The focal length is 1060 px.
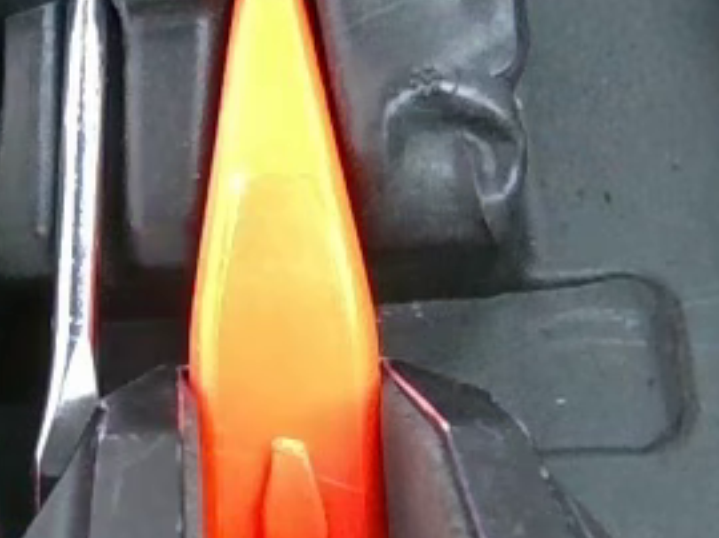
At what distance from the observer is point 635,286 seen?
118mm

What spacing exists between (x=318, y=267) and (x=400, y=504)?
0.023m

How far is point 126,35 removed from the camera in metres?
0.113

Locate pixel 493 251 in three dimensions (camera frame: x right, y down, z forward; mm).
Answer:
(13, -2, 110)

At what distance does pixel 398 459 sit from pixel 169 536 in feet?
0.077

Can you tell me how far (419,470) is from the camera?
81 mm

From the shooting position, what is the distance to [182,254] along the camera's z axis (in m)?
0.107

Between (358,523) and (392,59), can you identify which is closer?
(358,523)

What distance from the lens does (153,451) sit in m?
0.080

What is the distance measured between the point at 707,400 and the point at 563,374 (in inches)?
0.57

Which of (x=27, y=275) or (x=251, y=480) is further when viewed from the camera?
(x=27, y=275)

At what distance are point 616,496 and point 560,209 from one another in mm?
32

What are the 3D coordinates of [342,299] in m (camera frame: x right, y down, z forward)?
(-0.002, 0.003, 0.095)

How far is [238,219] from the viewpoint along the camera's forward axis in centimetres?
9.7

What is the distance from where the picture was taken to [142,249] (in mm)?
107

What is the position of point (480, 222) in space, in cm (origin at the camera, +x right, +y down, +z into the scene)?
(1.2, -0.4, 10.8)

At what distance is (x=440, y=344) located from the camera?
0.117 m

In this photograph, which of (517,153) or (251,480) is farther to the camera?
(517,153)

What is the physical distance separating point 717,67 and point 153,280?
0.067 meters

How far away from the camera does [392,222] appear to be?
0.107 m

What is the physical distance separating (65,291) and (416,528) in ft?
0.147
